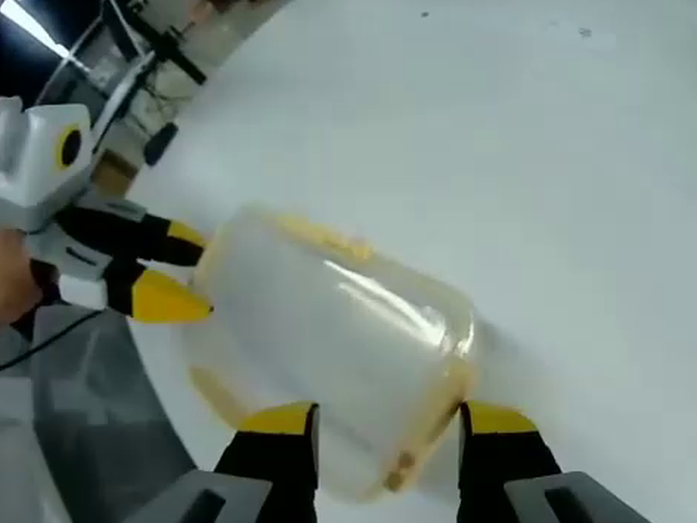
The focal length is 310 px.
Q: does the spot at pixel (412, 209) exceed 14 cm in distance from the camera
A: yes
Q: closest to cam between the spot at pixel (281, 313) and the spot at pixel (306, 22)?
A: That's the spot at pixel (281, 313).
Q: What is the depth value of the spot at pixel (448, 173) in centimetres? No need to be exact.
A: Close to 22 cm.
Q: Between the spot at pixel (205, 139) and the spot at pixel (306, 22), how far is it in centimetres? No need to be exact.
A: Just about 29 cm.
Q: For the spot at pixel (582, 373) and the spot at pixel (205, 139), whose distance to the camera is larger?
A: The more distant is the spot at pixel (205, 139).
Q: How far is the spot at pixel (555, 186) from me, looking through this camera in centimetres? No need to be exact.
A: The spot at pixel (555, 186) sits about 18 cm away.
